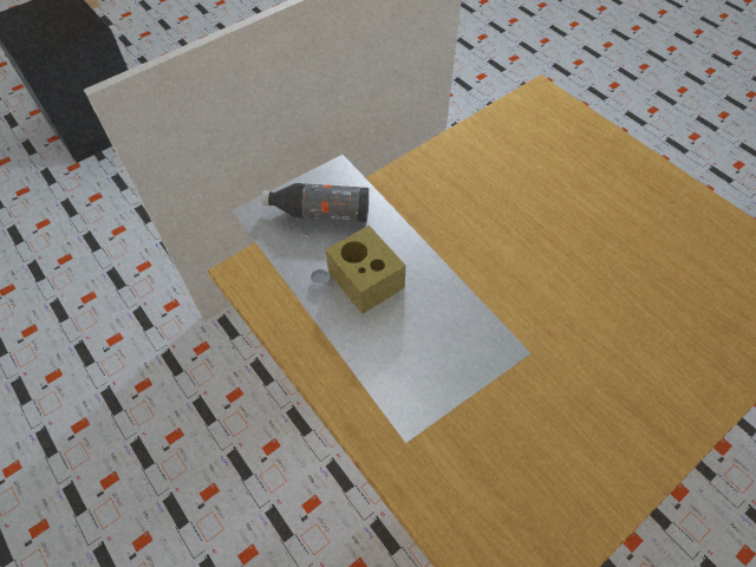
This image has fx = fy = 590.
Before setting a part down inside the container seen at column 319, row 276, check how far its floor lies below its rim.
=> Approx. 0.5 inches.
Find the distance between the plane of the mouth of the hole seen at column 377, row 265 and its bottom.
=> Approx. 1.3 inches.
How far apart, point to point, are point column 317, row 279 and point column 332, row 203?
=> Approx. 6.0 inches.
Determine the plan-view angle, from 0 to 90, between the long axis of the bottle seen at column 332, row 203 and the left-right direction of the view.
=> Approx. 5°.
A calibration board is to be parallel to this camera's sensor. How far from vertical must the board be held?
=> Approx. 57°.
